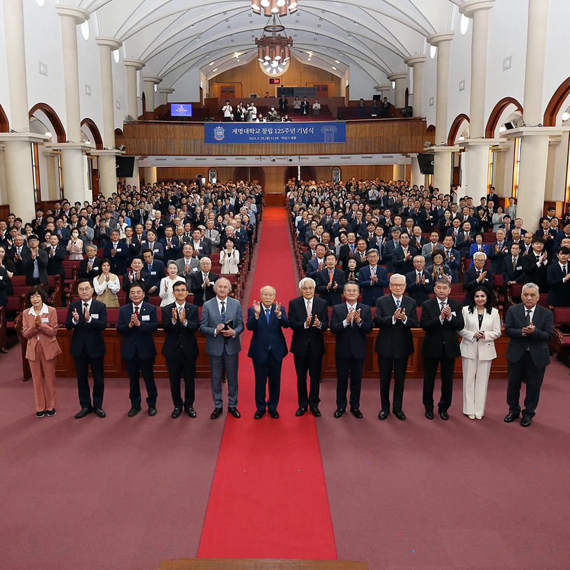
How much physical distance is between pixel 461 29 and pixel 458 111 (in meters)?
2.82

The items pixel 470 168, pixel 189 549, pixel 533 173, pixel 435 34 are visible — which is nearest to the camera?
pixel 189 549

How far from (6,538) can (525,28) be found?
16.0 metres

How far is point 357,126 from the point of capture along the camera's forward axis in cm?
2427

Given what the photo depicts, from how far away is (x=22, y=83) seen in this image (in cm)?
1402

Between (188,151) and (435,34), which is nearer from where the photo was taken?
(435,34)

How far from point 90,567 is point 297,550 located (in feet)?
4.68

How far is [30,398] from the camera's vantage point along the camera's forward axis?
6.65 meters

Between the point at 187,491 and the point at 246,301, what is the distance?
646 centimetres

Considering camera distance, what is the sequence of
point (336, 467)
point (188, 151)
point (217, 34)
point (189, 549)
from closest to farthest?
point (189, 549) → point (336, 467) → point (188, 151) → point (217, 34)

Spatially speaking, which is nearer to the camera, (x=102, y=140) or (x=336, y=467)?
(x=336, y=467)

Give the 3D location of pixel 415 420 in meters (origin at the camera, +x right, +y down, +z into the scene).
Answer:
(1.43, 1.47, 6.05)

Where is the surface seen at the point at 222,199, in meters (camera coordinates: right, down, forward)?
(-2.21, -3.05, 19.70)

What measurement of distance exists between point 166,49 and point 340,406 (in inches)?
1097

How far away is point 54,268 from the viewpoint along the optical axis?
32.4 ft

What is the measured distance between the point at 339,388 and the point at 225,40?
31004 mm

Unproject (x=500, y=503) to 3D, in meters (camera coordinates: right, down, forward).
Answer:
(1.75, 1.78, 4.51)

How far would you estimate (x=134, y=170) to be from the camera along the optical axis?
2512cm

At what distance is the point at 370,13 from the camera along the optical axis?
24031mm

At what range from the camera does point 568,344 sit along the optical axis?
7457 mm

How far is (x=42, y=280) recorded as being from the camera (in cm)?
927

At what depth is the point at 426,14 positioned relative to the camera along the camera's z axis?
2011 centimetres

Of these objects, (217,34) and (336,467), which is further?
(217,34)
